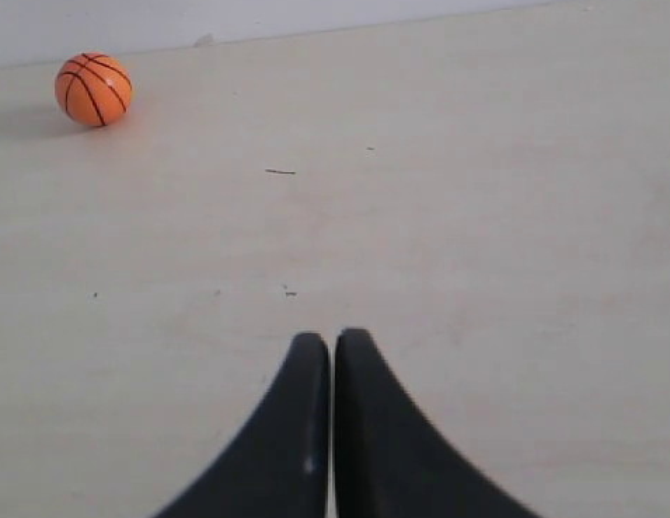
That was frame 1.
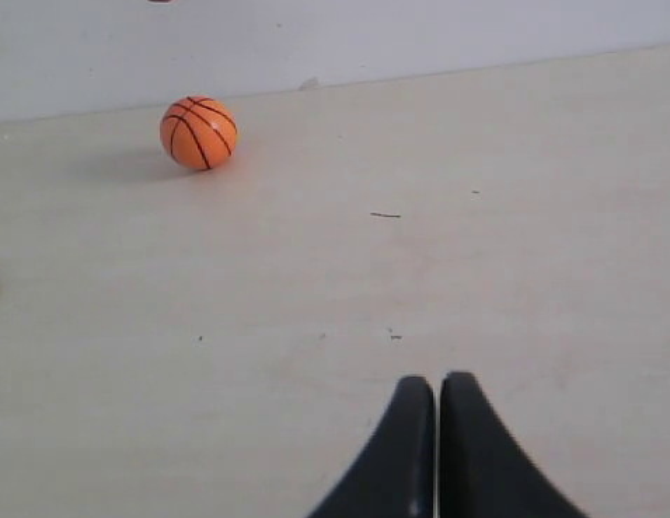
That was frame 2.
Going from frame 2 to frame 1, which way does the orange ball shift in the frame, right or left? Left.
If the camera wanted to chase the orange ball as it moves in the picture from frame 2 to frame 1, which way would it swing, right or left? Left.
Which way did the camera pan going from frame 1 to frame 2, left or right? Left.
